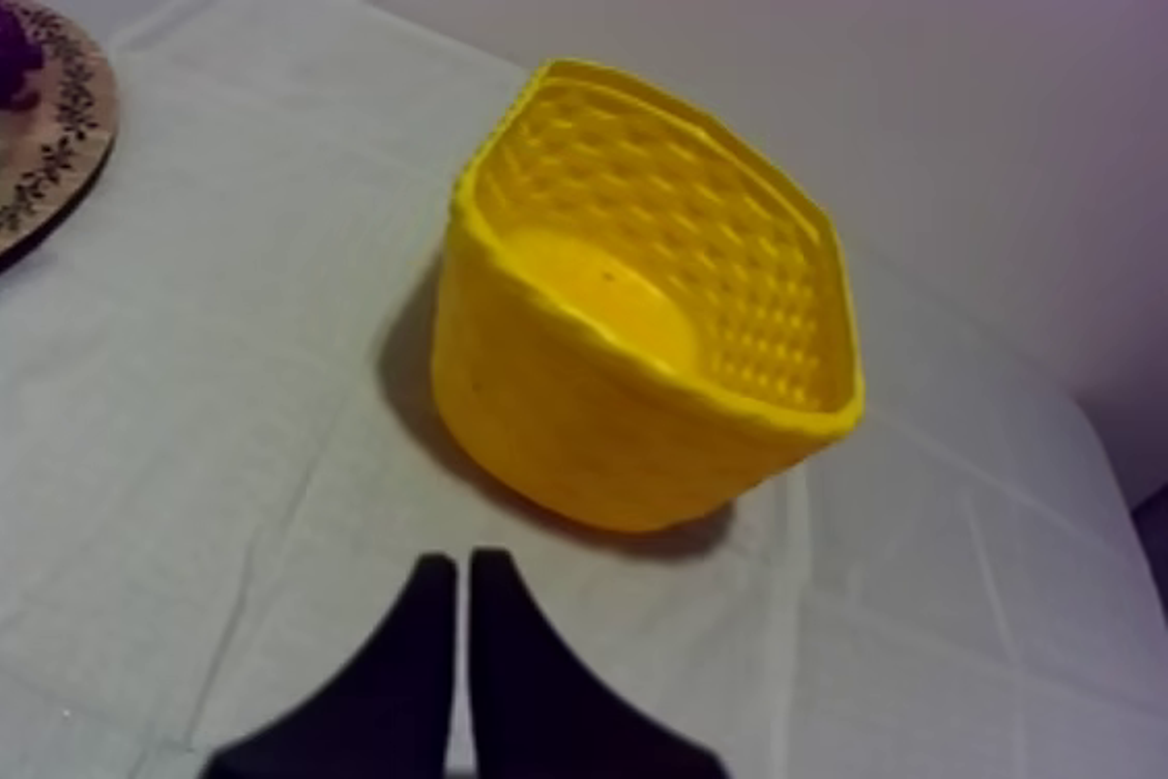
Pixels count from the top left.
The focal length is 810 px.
<question>How wide does the basket at (647,311) measure? A rough figure will do.</question>
<answer>157 mm</answer>
<question>How far is the basket at (647,311) from where the picture was taken? A rough figure will do.</question>
<answer>436 mm</answer>
